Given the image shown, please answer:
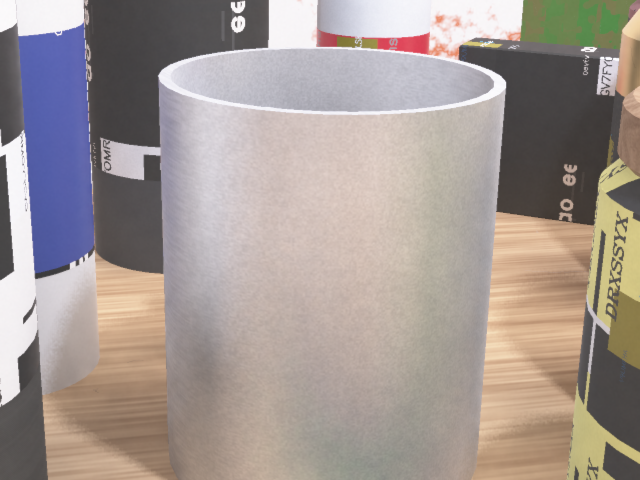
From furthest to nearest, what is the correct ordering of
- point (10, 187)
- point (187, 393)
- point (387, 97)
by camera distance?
point (387, 97), point (187, 393), point (10, 187)

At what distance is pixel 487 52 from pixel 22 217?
0.313 meters

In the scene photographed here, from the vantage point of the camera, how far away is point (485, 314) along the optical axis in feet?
0.993

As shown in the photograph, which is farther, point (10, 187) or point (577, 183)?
point (577, 183)

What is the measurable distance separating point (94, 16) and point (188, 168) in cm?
19.0

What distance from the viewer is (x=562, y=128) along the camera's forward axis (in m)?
0.526

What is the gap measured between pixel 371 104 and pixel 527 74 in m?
0.206

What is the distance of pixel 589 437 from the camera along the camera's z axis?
25.6 centimetres

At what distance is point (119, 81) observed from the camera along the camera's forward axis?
0.441 m

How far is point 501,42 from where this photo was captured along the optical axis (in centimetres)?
54.3

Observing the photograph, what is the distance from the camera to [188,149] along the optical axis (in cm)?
27.3

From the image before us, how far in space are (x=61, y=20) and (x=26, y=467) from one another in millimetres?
132

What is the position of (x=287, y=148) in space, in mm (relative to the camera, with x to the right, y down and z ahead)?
(-7, -21, 257)

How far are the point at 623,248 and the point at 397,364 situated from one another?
68mm

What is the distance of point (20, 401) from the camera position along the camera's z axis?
0.905ft

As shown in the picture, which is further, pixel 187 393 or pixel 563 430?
pixel 563 430

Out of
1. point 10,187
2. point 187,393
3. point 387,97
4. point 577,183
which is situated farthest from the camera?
point 577,183

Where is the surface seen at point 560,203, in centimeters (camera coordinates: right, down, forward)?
(11.6, -1.8, 53.8)

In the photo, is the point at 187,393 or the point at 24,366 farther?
the point at 187,393

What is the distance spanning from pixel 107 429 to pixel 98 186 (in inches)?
6.10

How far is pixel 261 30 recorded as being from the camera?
45.4cm

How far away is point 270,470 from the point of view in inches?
11.28

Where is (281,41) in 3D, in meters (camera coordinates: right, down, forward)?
(-0.032, -0.163, 0.917)
